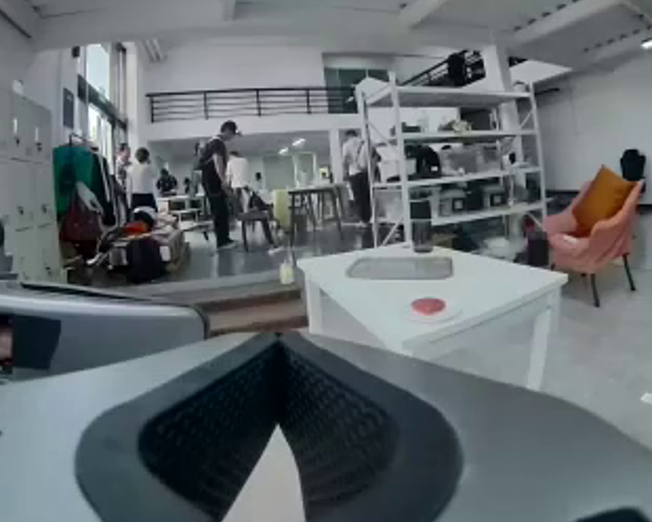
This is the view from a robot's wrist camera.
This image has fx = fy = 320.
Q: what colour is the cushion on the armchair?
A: Orange
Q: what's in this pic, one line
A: A gripper camera view of a white table with a tray and a small red item, in a large open room with shelves, an armchair and people in the background.
Q: Of the two, the surface at x=402, y=7 and the surface at x=19, y=51, which one is farther back?
A: the surface at x=402, y=7
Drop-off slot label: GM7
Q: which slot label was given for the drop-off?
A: The drop-off slot label is GM7.
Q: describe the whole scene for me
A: It's a bright, high-ceilinged room with a raised area at the back where several people are standing near tables and stools. In front there's a white table with a grey tray and a small red item on it, with a metal shelving unit behind and an armchair to the right. Clothes hang on a rack by the lockers on the left, and dark gripper parts fill the bottom of the view.
Q: Can you tell me whether the surface at x=278, y=19 or the meat seen at x=428, y=310 is closer to the camera?
A: the meat seen at x=428, y=310
